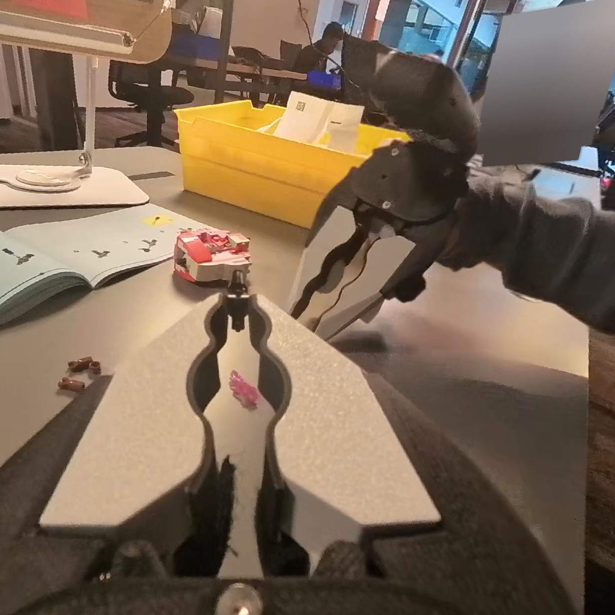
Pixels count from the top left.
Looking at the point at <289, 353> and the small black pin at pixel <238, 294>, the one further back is the small black pin at pixel <238, 294>.
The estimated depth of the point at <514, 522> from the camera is 0.068 meters.
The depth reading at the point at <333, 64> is 3.583 meters.
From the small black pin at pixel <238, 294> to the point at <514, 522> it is 0.099 meters.
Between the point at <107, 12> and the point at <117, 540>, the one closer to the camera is the point at <117, 540>.
